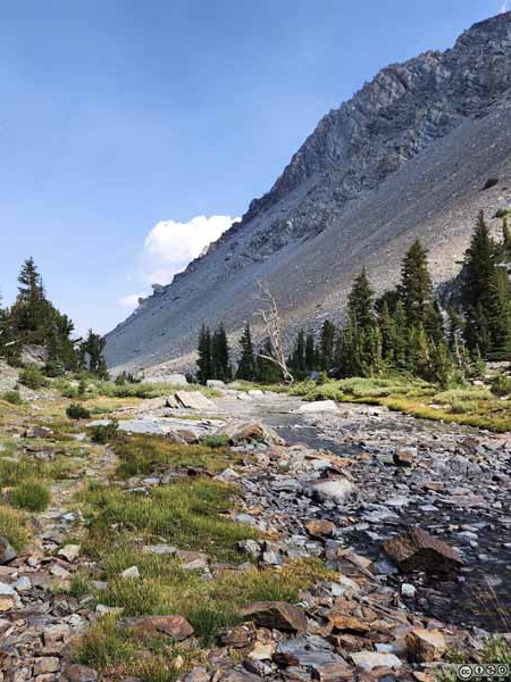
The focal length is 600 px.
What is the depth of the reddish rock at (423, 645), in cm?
315.0
